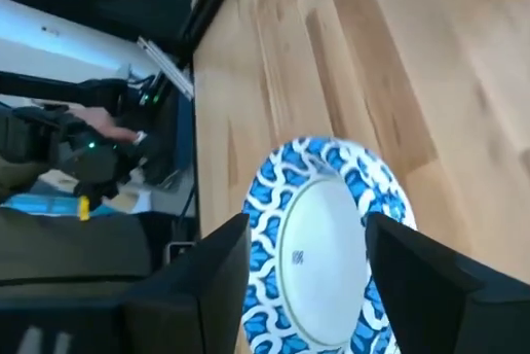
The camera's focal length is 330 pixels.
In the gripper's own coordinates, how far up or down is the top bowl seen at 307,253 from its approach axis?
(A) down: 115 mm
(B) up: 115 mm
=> A
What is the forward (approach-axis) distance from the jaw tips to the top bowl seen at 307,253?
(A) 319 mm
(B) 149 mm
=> B
